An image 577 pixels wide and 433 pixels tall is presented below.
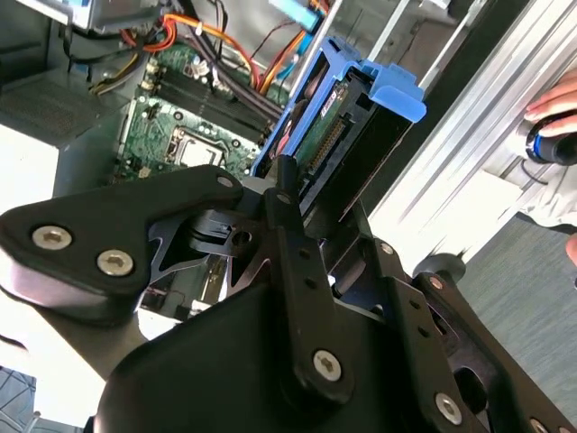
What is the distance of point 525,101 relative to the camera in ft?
1.359

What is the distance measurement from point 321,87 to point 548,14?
1.237 ft

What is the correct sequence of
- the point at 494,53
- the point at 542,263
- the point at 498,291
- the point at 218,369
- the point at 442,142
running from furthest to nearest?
1. the point at 498,291
2. the point at 542,263
3. the point at 442,142
4. the point at 494,53
5. the point at 218,369

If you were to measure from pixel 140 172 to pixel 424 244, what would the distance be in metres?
0.412

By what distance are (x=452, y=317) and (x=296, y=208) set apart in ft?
0.185

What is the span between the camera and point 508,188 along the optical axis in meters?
0.473

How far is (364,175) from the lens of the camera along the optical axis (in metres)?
0.132

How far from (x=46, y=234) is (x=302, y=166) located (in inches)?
3.71

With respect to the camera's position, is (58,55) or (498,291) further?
(498,291)

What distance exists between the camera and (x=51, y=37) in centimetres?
38.6

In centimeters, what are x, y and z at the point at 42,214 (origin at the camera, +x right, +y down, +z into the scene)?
(-4.8, 0.0, 6.9)

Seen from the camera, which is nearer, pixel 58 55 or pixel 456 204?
pixel 58 55

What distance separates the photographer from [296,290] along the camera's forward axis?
0.257 feet

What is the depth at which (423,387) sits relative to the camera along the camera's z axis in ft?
0.230

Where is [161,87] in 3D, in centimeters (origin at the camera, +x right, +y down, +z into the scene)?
(-14.2, -14.4, 40.0)

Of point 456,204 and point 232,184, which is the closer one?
point 232,184

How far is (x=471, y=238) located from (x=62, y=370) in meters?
0.552

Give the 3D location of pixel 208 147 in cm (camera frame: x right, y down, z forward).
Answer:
(-9.7, -8.2, 43.6)

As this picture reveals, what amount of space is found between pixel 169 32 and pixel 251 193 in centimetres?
29.8

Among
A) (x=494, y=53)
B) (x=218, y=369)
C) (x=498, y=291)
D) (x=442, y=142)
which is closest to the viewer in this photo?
(x=218, y=369)

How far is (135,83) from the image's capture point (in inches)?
16.23

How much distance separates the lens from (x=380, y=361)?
80 mm

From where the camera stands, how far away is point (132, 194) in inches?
3.40
